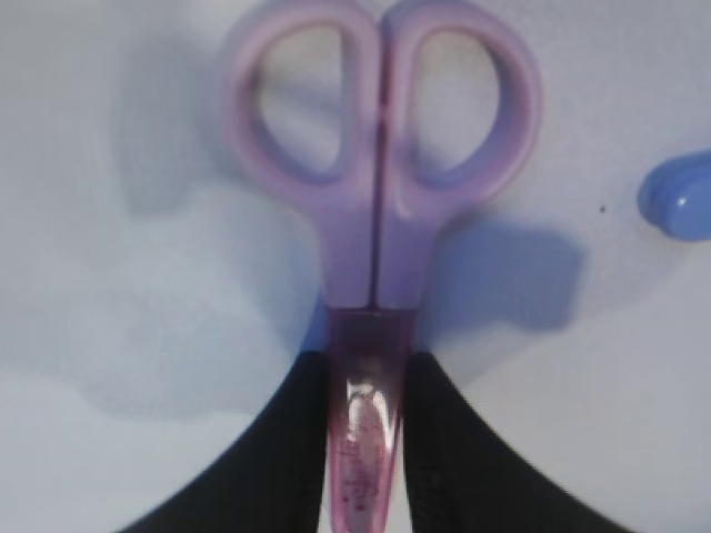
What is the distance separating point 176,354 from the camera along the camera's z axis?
4.74 inches

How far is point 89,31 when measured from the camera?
0.090 metres

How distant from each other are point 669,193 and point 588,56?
0.097 feet

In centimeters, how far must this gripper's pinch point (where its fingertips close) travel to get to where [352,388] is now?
0.9

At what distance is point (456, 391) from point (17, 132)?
90 millimetres

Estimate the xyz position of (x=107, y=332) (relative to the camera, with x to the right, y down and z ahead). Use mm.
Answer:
(-53, 18, 117)

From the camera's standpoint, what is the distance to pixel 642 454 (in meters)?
0.140

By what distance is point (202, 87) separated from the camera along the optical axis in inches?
3.71

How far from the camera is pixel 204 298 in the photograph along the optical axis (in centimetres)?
11.4

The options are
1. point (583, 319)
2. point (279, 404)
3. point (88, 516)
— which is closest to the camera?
point (279, 404)

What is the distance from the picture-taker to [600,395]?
0.130m

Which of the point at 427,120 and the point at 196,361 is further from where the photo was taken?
the point at 196,361

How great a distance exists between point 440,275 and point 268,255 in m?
0.036

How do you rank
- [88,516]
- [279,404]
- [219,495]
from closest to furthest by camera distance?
[219,495]
[279,404]
[88,516]

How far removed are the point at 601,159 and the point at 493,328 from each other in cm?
4.1

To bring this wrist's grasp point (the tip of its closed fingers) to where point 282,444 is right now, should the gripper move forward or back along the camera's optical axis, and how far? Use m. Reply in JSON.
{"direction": "back", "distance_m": 0.038}

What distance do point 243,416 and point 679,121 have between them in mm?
109

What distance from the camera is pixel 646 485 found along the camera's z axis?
145 mm

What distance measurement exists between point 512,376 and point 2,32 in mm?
120

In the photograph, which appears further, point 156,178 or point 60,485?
point 60,485

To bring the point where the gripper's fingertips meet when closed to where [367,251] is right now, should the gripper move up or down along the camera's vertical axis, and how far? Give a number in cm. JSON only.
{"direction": "up", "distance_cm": 3.5}

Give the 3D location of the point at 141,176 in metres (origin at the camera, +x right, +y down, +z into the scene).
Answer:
(-0.039, -0.013, 0.101)

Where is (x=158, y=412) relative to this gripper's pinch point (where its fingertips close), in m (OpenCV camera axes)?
(-0.049, 0.003, 0.008)

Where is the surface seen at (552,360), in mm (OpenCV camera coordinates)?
(45, 25, 125)

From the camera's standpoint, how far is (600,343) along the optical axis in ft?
0.403

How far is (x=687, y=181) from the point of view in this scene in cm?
10.0

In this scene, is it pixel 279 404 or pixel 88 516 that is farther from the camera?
pixel 88 516
